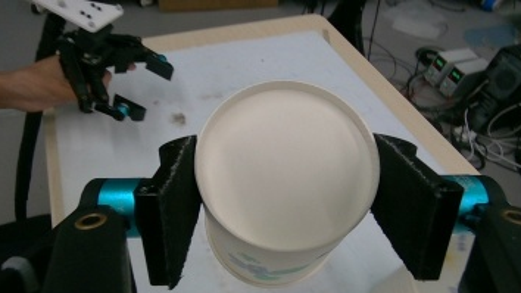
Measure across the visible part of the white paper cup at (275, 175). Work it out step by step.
Actual span ≈ 5.3 cm
Endpoints: (211, 118), (342, 236)
Span in the image = √((342 − 211)² + (236 − 118)²) = 176 px
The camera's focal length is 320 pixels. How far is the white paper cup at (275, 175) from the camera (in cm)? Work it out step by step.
Distance from the camera = focal length × actual span ÷ span in the image = 320 × 5.3 ÷ 176 = 9.6 cm
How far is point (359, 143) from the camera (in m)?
0.100
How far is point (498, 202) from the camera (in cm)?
7.6
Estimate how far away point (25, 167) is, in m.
0.501
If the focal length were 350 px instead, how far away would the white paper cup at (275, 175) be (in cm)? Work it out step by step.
Distance from the camera = focal length × actual span ÷ span in the image = 350 × 5.3 ÷ 176 = 10.5 cm
